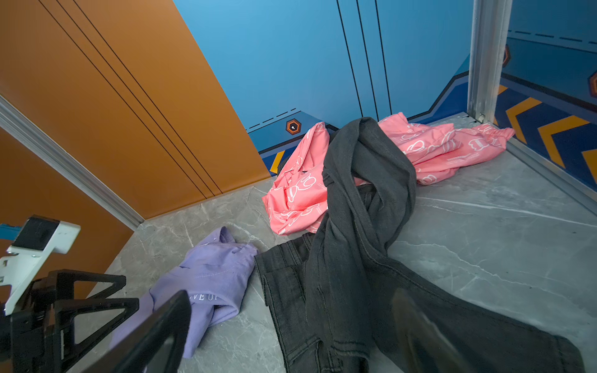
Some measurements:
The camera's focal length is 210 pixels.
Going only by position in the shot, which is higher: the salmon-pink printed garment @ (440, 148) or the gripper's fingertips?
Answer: The salmon-pink printed garment @ (440, 148)
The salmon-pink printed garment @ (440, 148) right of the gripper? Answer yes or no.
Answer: Yes
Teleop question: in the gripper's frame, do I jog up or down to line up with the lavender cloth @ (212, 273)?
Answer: Down
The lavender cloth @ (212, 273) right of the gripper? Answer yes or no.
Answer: No
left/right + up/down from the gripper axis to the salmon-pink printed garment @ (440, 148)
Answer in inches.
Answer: 10.2 inches to the right, 1.0 inches down
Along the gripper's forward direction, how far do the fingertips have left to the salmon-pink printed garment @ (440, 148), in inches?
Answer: 10.9 inches
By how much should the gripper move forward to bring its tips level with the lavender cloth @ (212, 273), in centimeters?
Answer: 21.6 centimeters
